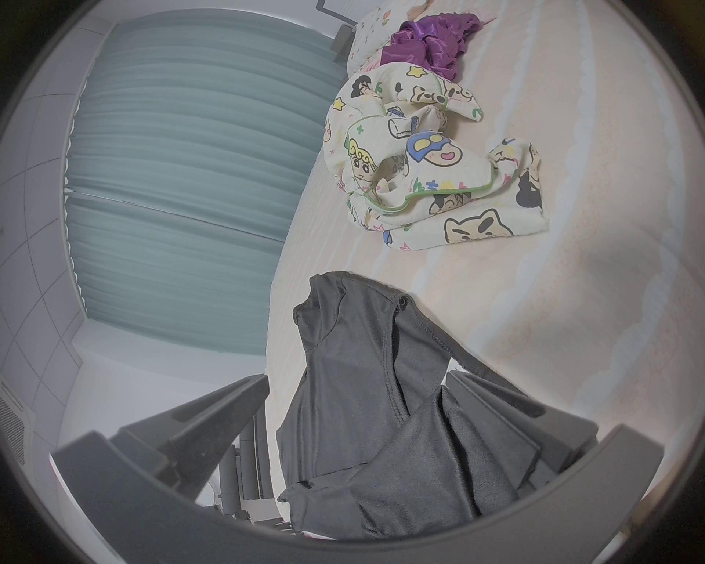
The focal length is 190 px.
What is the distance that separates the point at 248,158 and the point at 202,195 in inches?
18.29

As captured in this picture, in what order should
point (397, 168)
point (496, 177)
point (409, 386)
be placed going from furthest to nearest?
point (397, 168)
point (409, 386)
point (496, 177)

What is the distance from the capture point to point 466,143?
5.79 inches

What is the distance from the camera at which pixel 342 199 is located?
41.8 centimetres

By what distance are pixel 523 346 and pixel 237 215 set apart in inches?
67.88

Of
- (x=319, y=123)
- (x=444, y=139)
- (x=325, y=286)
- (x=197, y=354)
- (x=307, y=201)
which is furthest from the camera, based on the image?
(x=197, y=354)

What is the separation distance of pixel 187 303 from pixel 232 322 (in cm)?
55.2

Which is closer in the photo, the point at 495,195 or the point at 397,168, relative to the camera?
the point at 495,195

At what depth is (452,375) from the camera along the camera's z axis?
8.7 centimetres

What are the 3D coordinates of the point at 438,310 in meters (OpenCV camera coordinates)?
(0.073, 0.024, 0.151)

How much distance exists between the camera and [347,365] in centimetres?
24.4

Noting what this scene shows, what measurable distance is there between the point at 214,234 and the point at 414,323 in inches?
69.73

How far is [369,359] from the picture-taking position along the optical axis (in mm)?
206

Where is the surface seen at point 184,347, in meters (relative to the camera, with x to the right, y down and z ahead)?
(-2.108, 0.819, 1.839)

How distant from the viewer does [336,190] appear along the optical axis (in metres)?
0.484

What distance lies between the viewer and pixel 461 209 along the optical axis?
0.405 ft

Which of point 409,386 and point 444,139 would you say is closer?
point 444,139

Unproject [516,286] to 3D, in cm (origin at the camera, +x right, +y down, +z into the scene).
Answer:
(10.7, 0.3, 10.0)

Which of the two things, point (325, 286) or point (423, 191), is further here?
point (325, 286)

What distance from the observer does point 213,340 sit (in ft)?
6.568

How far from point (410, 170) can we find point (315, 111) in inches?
61.37

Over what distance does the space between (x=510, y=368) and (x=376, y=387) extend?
132mm

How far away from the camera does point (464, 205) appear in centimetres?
12.5
